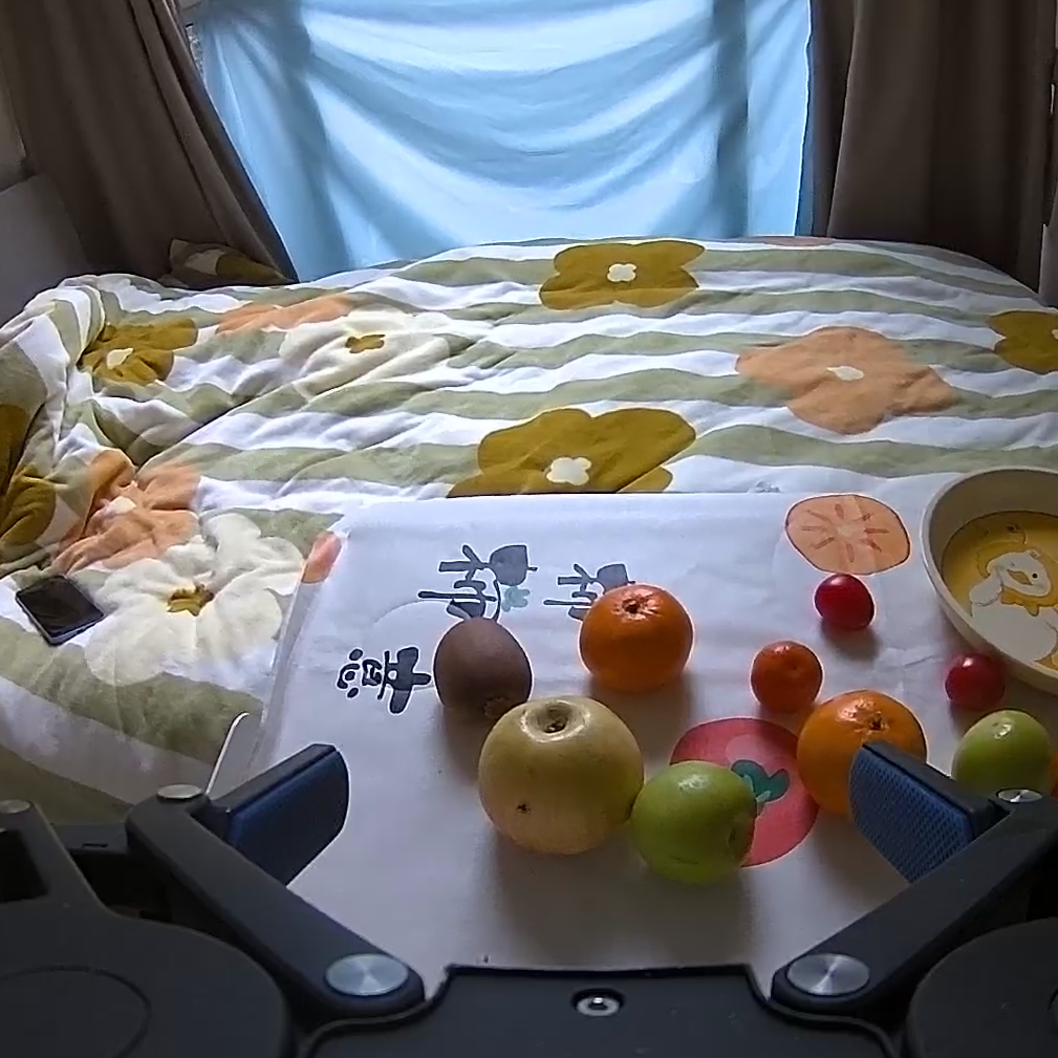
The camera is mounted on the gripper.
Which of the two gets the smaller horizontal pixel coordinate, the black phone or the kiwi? the black phone
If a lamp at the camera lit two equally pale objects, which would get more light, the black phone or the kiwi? the kiwi
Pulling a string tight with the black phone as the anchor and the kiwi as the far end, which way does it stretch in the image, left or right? right
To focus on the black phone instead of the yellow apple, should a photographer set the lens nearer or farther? farther
